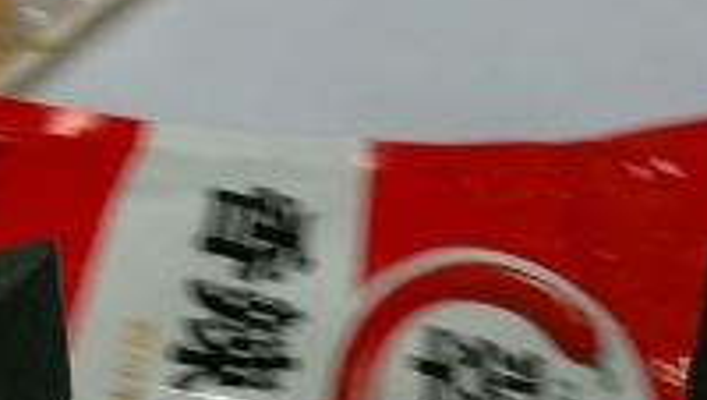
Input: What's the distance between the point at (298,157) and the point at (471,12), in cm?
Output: 8.0
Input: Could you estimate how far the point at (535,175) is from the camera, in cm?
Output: 19.5
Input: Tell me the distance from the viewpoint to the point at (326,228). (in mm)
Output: 186
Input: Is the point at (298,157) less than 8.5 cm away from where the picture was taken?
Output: Nope.
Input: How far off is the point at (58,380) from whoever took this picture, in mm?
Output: 88
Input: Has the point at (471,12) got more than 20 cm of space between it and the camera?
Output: Yep.
